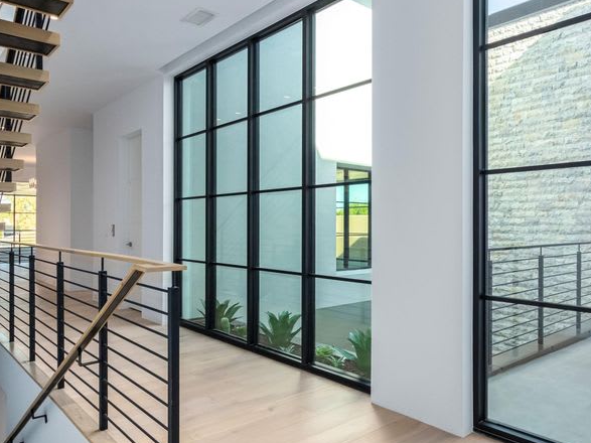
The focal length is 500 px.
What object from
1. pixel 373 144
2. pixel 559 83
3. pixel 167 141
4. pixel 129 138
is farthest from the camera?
pixel 129 138

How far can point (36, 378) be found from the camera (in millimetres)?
3828

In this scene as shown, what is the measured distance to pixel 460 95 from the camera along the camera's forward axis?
104 inches

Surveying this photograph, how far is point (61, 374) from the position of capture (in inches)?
117

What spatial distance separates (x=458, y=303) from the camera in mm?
2652

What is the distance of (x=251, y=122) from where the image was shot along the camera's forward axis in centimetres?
463

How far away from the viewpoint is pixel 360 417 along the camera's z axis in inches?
117

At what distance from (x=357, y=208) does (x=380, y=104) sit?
2.74 ft

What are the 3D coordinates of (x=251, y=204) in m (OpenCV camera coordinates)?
(-0.39, -0.15, 4.60)

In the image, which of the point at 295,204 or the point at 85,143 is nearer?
the point at 295,204

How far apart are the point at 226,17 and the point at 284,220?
69.8 inches

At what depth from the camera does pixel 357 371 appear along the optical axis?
355 cm

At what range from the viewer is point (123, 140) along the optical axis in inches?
270

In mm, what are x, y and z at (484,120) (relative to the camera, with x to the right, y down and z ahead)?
(1057, -563, 2697)

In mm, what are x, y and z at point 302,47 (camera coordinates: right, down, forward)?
(68, -1424, 4079)

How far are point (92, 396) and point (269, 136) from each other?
8.02 ft

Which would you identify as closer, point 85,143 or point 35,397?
point 35,397

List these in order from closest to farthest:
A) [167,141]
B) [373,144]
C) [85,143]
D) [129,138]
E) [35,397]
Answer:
[373,144] → [35,397] → [167,141] → [129,138] → [85,143]

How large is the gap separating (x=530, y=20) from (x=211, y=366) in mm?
3323

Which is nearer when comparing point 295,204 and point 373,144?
point 373,144

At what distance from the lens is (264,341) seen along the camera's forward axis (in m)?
4.46

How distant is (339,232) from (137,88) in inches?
151

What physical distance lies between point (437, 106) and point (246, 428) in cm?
214
